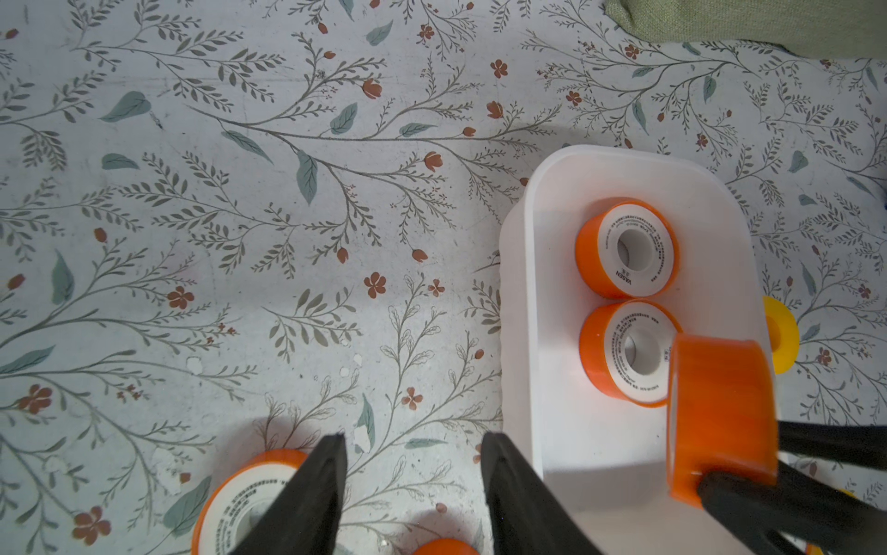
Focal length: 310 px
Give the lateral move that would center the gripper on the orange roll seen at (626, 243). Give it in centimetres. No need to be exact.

16 cm to the right.

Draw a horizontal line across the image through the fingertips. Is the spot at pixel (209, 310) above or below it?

Above.

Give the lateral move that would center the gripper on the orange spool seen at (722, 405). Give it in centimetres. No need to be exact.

12 cm to the right.

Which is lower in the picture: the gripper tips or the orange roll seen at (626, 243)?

The gripper tips.

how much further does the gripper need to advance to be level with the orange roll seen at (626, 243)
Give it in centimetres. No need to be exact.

17 cm.

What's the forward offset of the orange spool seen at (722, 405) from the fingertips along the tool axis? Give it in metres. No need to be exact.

0.02 m.

